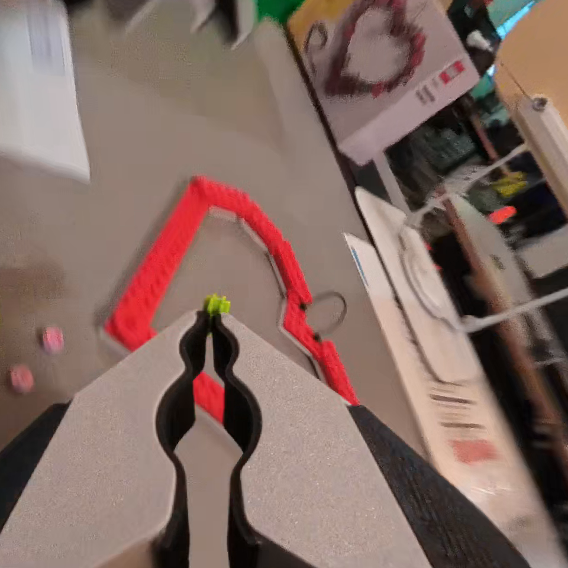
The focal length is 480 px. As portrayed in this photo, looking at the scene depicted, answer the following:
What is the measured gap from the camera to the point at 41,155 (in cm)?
21.4

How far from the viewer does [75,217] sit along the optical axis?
8.33 inches

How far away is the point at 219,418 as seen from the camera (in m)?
0.210

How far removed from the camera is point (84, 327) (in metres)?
0.184

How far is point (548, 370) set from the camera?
5.312ft

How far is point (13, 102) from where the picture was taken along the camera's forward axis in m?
0.216

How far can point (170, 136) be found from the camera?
1.020 ft

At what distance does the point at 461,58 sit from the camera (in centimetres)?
52.2

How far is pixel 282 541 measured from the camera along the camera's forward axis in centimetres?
6.5
